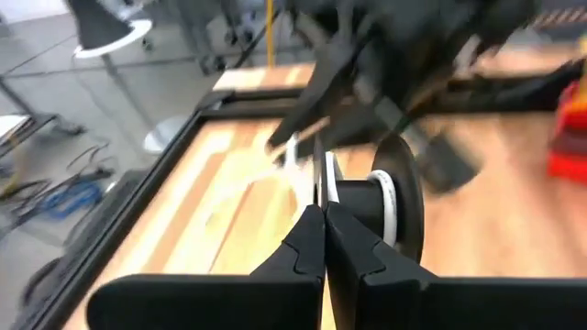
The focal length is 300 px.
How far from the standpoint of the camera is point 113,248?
1.202 ft

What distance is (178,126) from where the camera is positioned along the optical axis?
1924 millimetres

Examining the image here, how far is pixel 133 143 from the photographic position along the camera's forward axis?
1955 mm

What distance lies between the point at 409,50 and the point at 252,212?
0.26 m

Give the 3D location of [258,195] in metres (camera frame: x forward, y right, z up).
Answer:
(0.387, -0.049, -0.036)

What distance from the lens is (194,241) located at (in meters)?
0.35

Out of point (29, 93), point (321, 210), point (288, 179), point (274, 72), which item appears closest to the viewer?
point (321, 210)

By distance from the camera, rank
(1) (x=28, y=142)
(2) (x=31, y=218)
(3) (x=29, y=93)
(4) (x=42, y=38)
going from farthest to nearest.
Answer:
(4) (x=42, y=38) > (3) (x=29, y=93) > (1) (x=28, y=142) > (2) (x=31, y=218)

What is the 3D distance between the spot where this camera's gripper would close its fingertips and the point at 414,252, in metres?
0.04

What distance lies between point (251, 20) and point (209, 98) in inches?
102.13

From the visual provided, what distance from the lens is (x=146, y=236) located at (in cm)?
37.6

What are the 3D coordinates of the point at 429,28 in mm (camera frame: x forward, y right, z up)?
(154, 70, 73)

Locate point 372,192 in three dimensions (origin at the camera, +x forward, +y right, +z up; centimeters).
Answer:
(12.5, 3.2, -1.0)

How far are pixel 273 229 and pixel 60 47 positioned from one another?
4.72 metres

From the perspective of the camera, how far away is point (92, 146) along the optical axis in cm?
202.8

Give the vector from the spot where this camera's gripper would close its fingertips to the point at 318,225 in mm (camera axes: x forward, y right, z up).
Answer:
(-24, -4, 3)

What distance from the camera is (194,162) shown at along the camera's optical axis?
0.46 metres

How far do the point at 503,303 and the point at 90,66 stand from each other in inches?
159.88

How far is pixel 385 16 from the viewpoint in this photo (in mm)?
175

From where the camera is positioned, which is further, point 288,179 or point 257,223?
point 288,179

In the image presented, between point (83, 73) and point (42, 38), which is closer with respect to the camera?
point (83, 73)

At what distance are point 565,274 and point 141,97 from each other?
8.802 feet

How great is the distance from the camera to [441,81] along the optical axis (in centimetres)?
20.3

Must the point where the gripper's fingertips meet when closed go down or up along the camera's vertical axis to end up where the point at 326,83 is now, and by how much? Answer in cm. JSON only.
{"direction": "up", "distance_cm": 7.6}

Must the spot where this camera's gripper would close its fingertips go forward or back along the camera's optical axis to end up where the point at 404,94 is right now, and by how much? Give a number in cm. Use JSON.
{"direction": "forward", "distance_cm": 8.2}

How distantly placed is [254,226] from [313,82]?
0.20 meters

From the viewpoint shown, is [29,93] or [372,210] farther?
[29,93]
